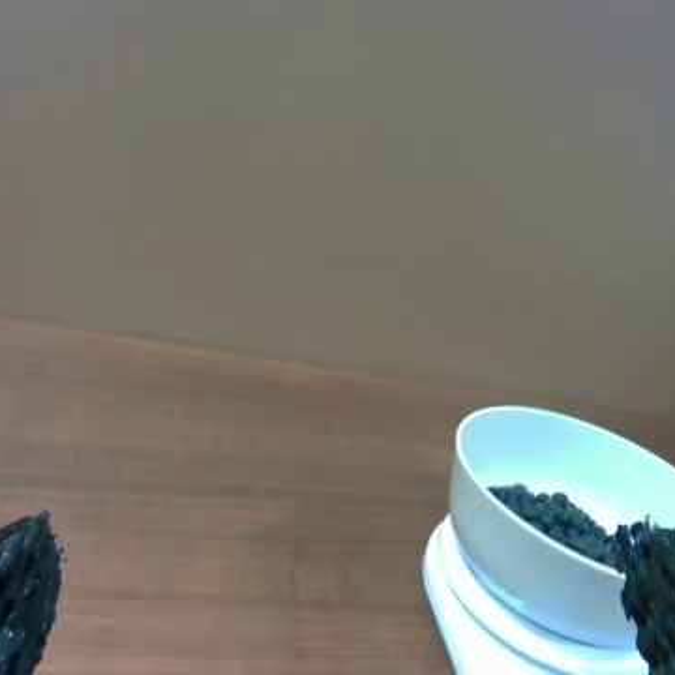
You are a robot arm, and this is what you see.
The side offset from the fingertips to the white scale seen at 497,644 works out to 7.7 cm right.
The side offset from the fingertips to the round plain white bowl seen at 527,447 works out to 12.0 cm right.
The gripper's vertical error to the white scale seen at 497,644, expressed in its own frame, is 21.9 cm down.
The camera sees the white scale seen at 497,644 at a depth of 32.6 cm.
